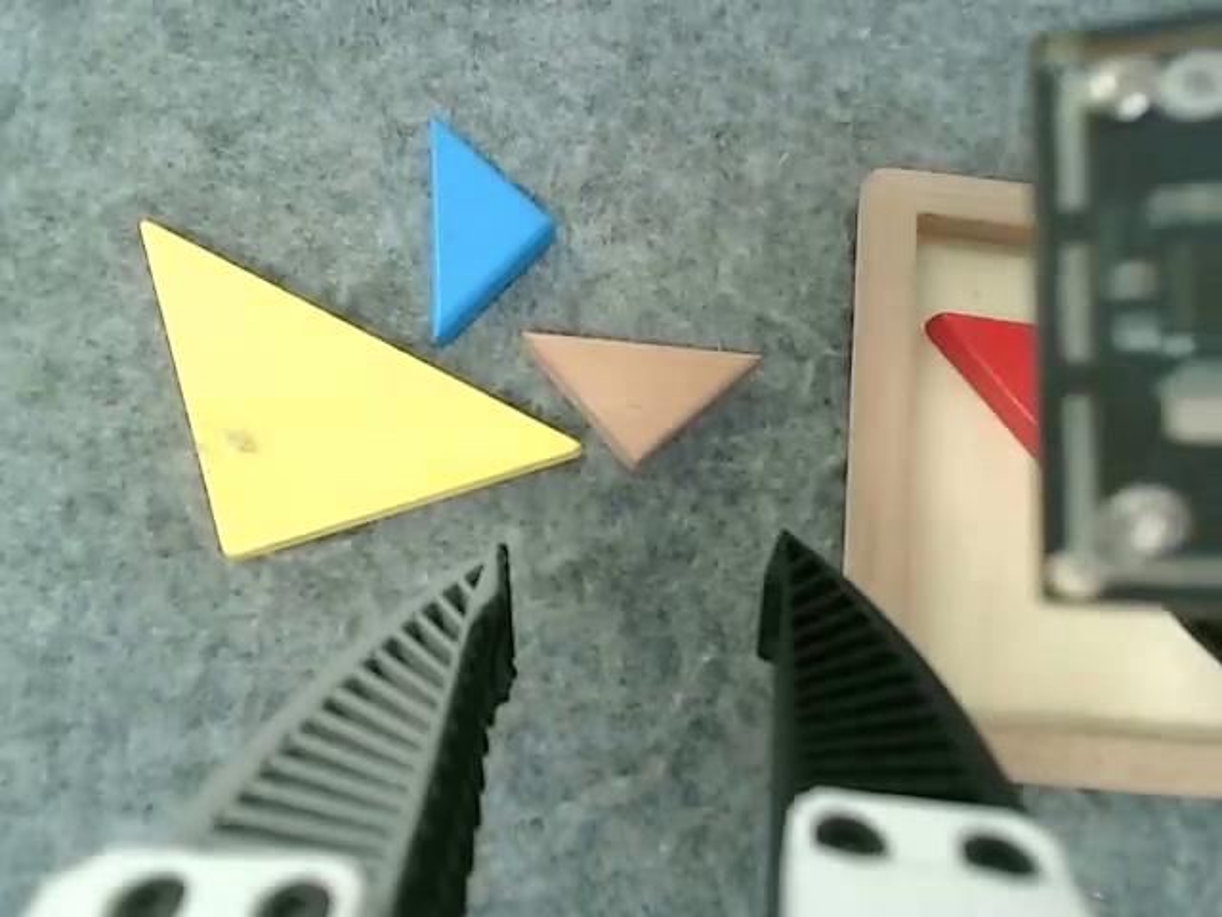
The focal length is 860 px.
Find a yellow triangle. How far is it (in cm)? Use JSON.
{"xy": [327, 409], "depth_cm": 15.7}
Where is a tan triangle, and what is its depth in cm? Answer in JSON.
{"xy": [640, 388], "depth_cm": 16.1}
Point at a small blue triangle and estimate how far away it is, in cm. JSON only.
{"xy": [480, 230], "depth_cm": 16.4}
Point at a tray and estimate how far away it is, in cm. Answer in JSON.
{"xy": [888, 480], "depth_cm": 16.1}
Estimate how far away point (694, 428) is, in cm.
16.3
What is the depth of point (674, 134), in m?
0.172
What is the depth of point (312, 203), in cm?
16.7
